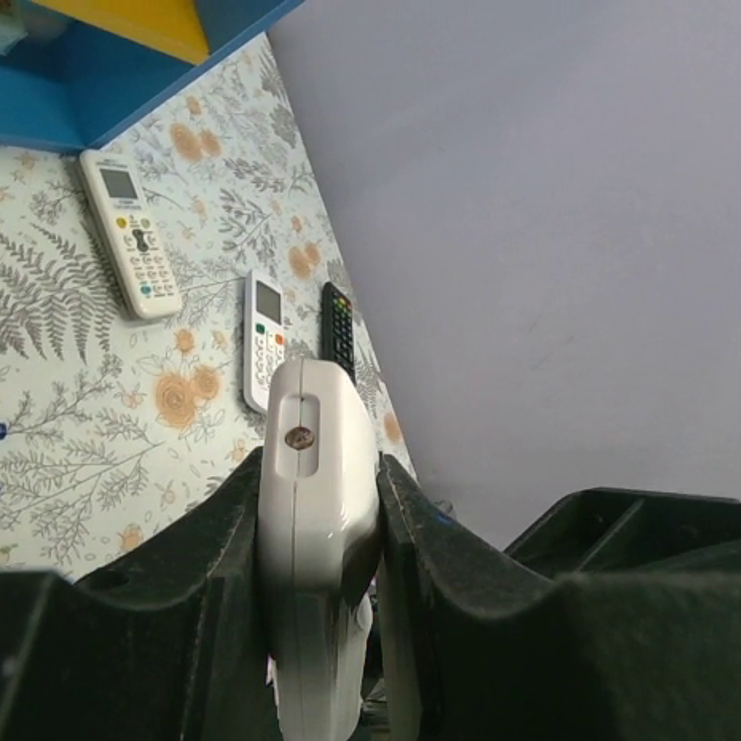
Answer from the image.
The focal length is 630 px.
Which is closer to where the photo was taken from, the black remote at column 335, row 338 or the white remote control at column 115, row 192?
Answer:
The white remote control
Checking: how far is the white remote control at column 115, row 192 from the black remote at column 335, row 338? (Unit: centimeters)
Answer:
About 30.2 cm
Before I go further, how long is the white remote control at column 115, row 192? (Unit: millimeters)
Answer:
About 132 mm
